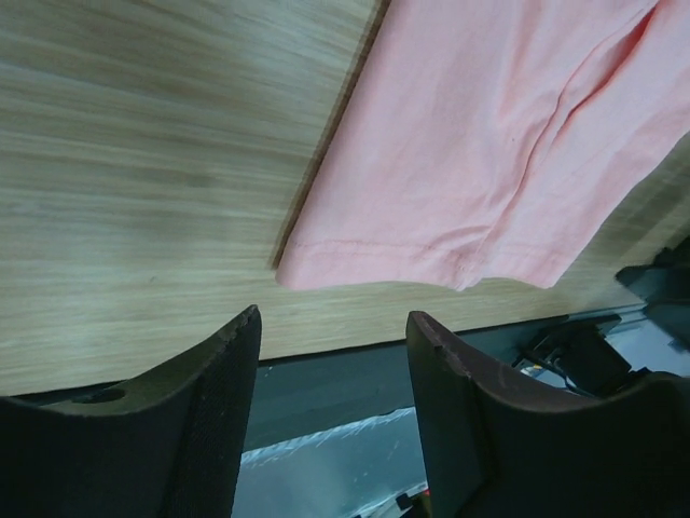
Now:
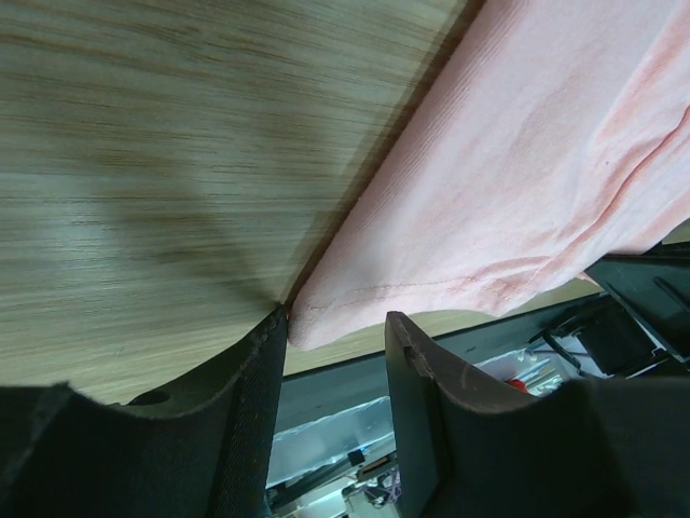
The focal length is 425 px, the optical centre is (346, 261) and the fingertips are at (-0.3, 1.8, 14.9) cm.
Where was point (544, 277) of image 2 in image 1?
[489, 247]
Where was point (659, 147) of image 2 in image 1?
[547, 126]
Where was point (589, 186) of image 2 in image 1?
[504, 159]
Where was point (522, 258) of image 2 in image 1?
[467, 227]
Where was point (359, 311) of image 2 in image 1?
[338, 263]
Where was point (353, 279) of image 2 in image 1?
[330, 228]
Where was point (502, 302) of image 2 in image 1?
[459, 272]
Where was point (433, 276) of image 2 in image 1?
[396, 238]
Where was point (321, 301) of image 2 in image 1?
[306, 241]
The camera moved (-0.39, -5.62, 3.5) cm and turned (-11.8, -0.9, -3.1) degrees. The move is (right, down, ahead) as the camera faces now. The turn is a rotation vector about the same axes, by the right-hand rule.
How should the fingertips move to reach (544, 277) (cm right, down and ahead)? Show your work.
Match in image 1: (489, 247)
Lens distortion: small
With the camera's turn undone = (489, 247) rotated by (11.8, 0.9, 3.1) degrees = (503, 166)
Disparity in y = 166 - 277 = -111 px
Pixels from centre = 166 - 261 = -95 px
Depth = (focal length * move down - pixels from centre * move ahead) / disparity = (425 * (-5.62) - (-95) * 3.5) / (-111) = (-2388.5 - (-332.5)) / (-111) = -2056 / (-111) = 18.5 cm
Right of the camera = (x - centre x) * depth / focal length = (544 - 346) * 18.5 / 425 = 8.6 cm
Down from the camera = (y - centre y) * depth / focal length = (277 - 261) * 18.5 / 425 = 0.7 cm
From the fingertips = (right, down, depth) - fingertips = (8.6, 0.7, 18.5) - (-0.3, 1.8, 14.9) = (8.9, -1.1, 3.6) cm
Between the fingers? no
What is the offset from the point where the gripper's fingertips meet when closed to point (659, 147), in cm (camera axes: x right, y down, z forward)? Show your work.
Match in image 1: (547, 126)
Lens distortion: small
With the camera's turn undone = (547, 126) rotated by (11.8, 0.9, 3.1) degrees = (584, 33)
Disparity in y = 33 - 147 = -114 px
Pixels from centre = 33 - 261 = -228 px
Depth = (focal length * move down - pixels from centre * move ahead) / disparity = (425 * (-5.62) - (-228) * 3.5) / (-114) = (-2388.5 - (-798)) / (-114) = -1590.5 / (-114) = 14.0 cm
Right of the camera: about 10.5 cm
Down from the camera: about -3.8 cm
From the fingertips = (right, down, depth) - fingertips = (10.5, -3.8, 14.0) - (-0.3, 1.8, 14.9) = (10.8, -5.6, -0.9) cm
Between the fingers? no
